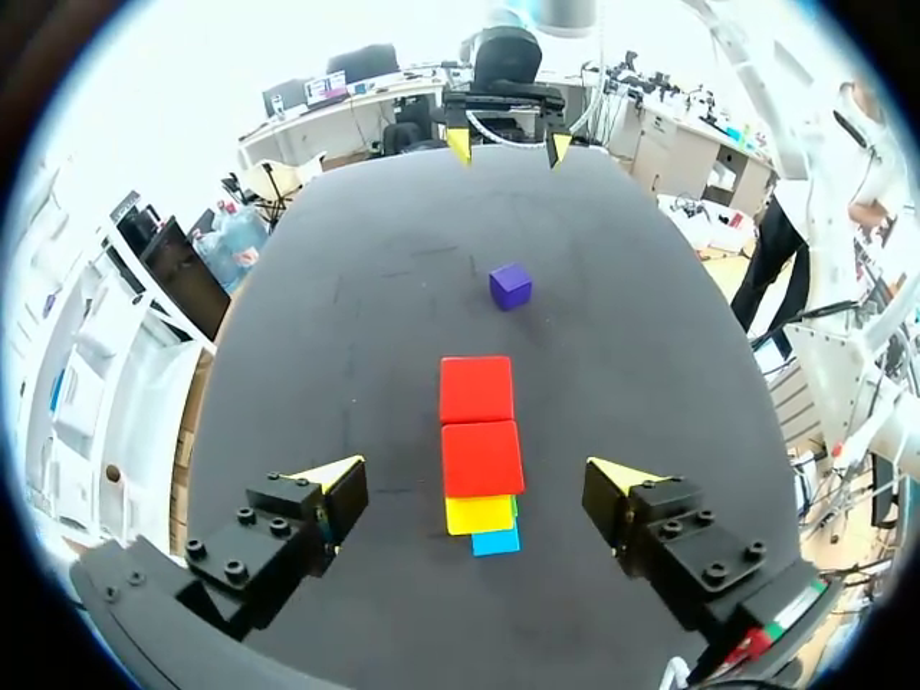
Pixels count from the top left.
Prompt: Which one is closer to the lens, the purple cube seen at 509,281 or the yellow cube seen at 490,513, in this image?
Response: The yellow cube.

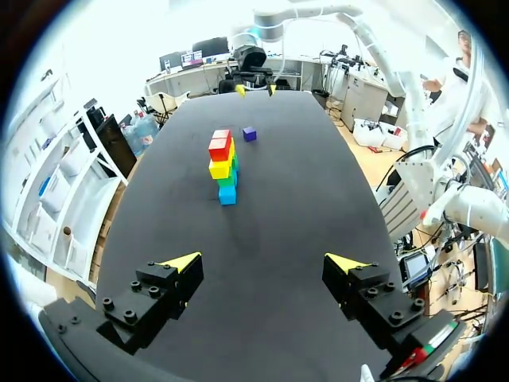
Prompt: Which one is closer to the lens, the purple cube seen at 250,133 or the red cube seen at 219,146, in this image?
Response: The red cube.

